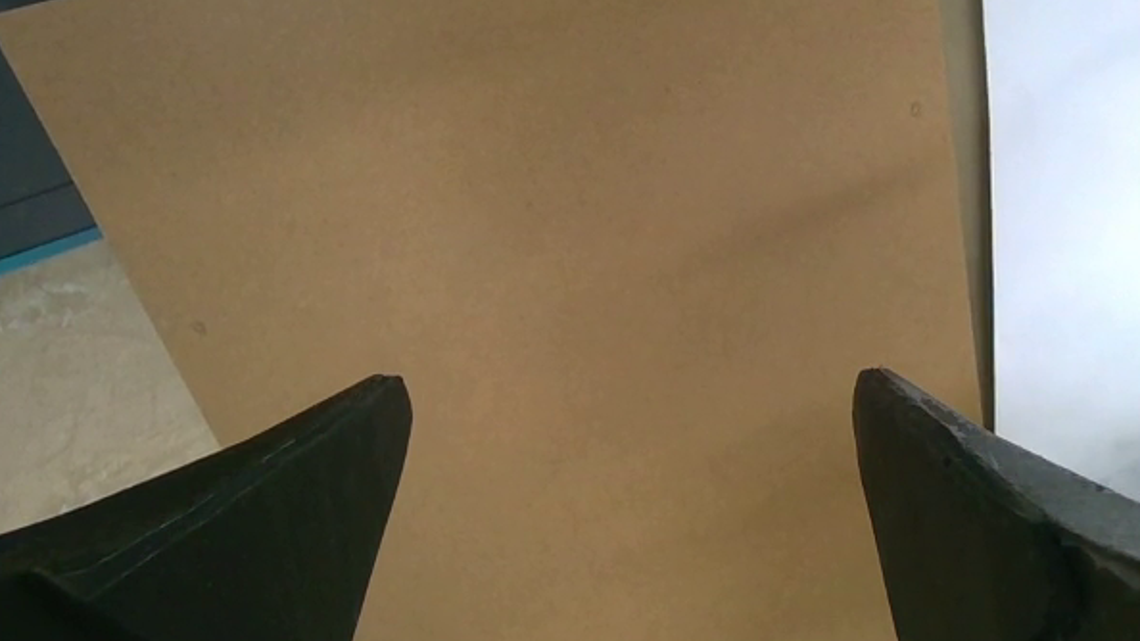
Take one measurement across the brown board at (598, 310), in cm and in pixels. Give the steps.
Actual size ≈ 30.2 cm
Edge pixels: (203, 409), (959, 220)
Size in the image = sqrt((959 - 203)^2 + (409 - 220)^2) = 779 px
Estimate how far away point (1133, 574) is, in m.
0.062
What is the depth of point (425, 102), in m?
0.283
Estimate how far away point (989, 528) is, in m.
0.088
